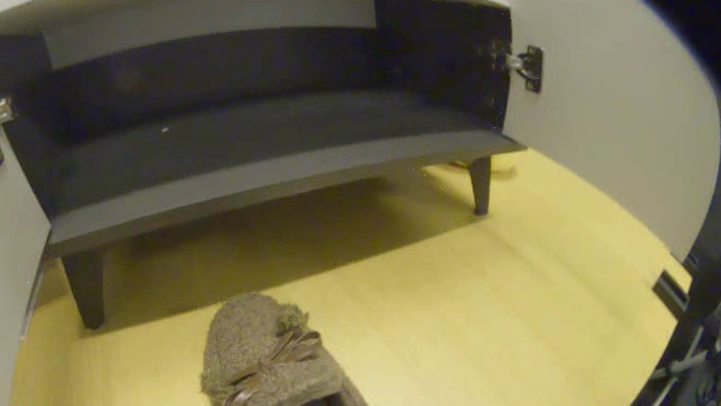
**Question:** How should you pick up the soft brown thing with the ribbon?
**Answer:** I should grip its thick fuzzy body gently and avoid pulling on the bow.

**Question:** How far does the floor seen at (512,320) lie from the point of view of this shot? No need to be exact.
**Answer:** 11 inches or so.

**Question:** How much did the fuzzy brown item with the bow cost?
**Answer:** I can't tell its price from what I see.

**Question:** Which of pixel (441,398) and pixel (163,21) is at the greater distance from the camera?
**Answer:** Pixel (163,21) is deeper.

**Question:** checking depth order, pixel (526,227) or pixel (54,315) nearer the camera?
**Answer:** That's pixel (54,315).

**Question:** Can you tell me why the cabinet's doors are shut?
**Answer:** They aren't shut; they're open.

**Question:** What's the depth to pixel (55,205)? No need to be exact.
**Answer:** It's roughly 7 inches from the lens.

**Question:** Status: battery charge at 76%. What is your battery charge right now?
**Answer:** My battery charge is at 76%.

